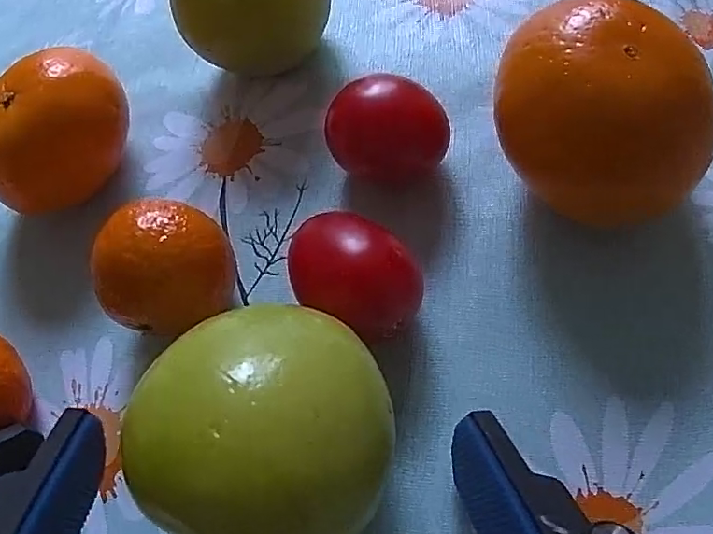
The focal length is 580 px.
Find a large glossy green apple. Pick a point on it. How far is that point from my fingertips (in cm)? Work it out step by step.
Where the fingertips would meet: pixel (278, 432), depth ≈ 12.9 cm
Large glossy green apple: pixel (260, 428), depth ≈ 9.0 cm
Forward = object depth − fingertip depth = 9.0 − 12.9 = -3.9 cm
Right of the fingertips ≈ -0.3 cm
Down from the fingertips ≈ -1.2 cm
Distance = √(forward² + right² + down²) = √((-3.9)² + (-0.3)² + (-1.2)²) = 4.1 cm
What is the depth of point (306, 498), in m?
0.09
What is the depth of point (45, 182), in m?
0.17
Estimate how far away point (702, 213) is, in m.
0.12
